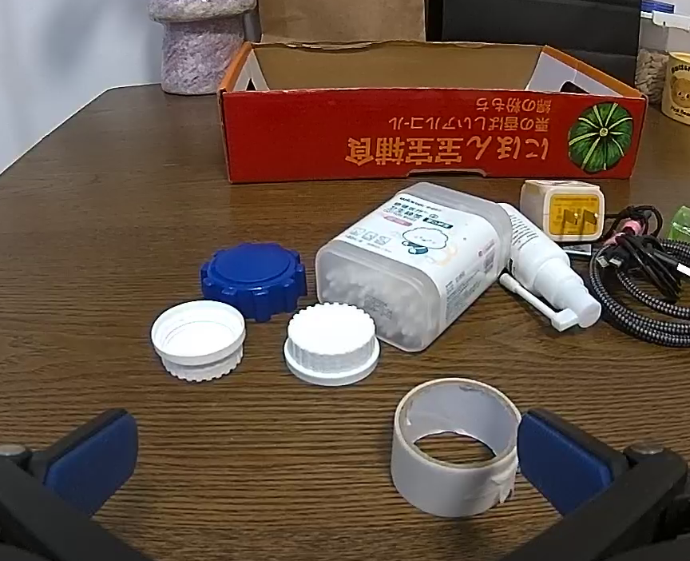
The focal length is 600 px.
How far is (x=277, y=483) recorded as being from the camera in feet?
0.661

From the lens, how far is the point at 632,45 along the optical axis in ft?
2.081

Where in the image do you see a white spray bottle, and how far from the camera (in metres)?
(545, 265), 0.285 metres

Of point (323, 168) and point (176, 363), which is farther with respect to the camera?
point (323, 168)

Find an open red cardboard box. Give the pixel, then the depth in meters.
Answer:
[433, 137], 0.418 meters

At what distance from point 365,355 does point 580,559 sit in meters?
0.184

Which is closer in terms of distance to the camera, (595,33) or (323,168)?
(323,168)

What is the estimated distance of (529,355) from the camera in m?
0.261

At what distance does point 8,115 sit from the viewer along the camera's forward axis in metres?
0.787

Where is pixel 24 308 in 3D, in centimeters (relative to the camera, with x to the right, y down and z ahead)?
(-17.5, 1.6, 29.2)

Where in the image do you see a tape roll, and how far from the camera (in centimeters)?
[457, 445], 21.6 centimeters

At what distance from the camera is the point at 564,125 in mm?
418

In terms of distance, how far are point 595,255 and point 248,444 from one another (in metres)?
0.211

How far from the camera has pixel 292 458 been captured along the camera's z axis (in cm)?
21.1

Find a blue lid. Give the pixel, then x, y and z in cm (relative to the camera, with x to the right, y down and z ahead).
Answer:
(253, 281), at (-4.3, 0.1, 28.2)

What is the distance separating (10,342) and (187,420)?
11.5cm

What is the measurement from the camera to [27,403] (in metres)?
0.230

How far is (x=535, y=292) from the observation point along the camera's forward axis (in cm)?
28.9

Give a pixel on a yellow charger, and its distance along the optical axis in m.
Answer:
(565,209), 0.322 m

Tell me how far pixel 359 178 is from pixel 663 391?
269mm

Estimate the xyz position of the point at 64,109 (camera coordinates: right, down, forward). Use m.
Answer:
(-0.415, -0.253, 0.788)

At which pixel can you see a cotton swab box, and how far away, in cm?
(409, 265), 24.9 cm

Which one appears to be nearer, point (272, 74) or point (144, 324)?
point (144, 324)
